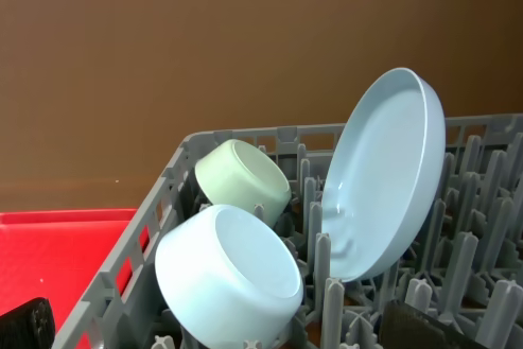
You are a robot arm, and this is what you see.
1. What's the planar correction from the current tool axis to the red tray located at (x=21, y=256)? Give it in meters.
The gripper should go 0.259 m left and 0.194 m down.
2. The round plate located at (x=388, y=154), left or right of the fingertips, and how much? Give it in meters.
Roughly 0.158 m right.
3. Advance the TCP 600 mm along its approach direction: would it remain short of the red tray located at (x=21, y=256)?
no
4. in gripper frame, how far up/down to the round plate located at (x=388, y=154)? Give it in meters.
The gripper should go 0.031 m down.
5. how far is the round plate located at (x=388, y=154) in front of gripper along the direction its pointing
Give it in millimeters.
Approximately 234 mm.
